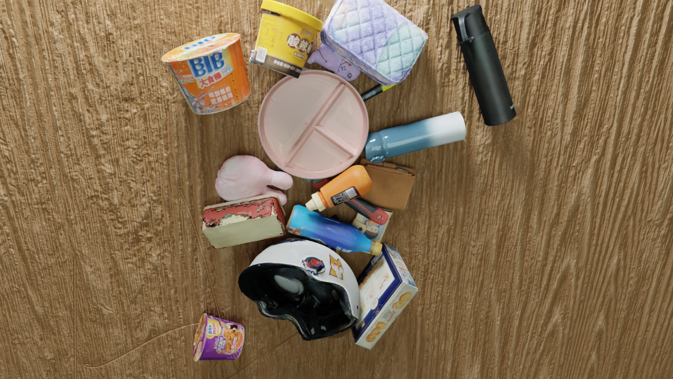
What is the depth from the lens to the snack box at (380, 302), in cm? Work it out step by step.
Edge pixels: (405, 263), (352, 331)
Actual size across the view ≈ 19.6 cm
Size in pixels = √((405 − 352)² + (331 − 263)²) = 86 px
Focal length ≈ 480 px
Distance = focal length × actual size ÷ size in pixels = 480 × 19.6 ÷ 86 = 109.4 cm
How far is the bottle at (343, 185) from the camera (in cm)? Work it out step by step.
Edge pixels: (308, 210), (366, 171)
Actual size across the view ≈ 15.0 cm
Size in pixels = √((366 − 308)² + (210 − 171)²) = 70 px
Distance = focal length × actual size ÷ size in pixels = 480 × 15.0 ÷ 70 = 102.9 cm
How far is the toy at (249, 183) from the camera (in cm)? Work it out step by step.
Edge pixels: (216, 176), (293, 183)
Actual size across the view ≈ 16.5 cm
Size in pixels = √((293 − 216)² + (183 − 176)²) = 77 px
Distance = focal length × actual size ÷ size in pixels = 480 × 16.5 ÷ 77 = 102.9 cm
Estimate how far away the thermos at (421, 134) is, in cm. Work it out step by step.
Edge pixels: (365, 150), (465, 123)
Actual size across the view ≈ 22.3 cm
Size in pixels = √((465 − 365)² + (150 − 123)²) = 104 px
Distance = focal length × actual size ÷ size in pixels = 480 × 22.3 ÷ 104 = 102.9 cm
